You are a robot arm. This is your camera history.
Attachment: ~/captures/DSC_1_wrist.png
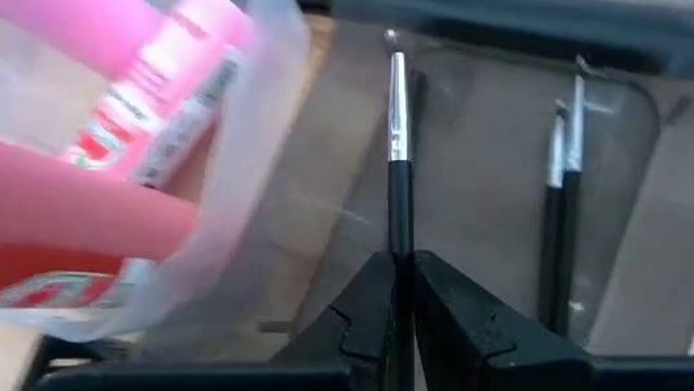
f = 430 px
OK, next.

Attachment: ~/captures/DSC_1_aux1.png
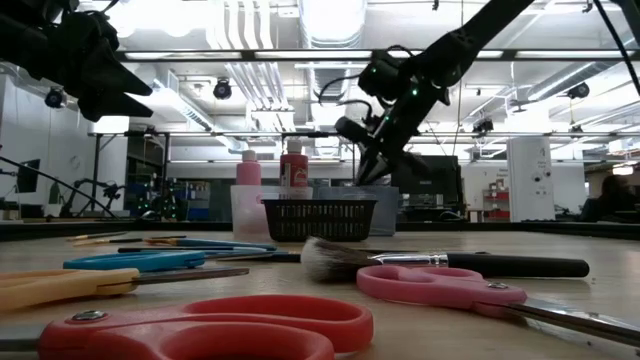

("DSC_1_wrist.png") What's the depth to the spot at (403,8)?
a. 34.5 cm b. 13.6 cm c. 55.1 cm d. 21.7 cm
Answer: d.
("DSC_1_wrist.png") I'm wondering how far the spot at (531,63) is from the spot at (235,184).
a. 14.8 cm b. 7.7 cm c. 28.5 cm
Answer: a.
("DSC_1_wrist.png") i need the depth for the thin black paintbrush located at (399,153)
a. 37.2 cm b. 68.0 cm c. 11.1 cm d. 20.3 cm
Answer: c.
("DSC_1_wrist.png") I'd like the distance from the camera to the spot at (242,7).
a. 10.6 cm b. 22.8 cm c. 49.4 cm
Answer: b.
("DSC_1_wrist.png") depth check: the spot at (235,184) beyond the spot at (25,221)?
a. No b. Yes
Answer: b.
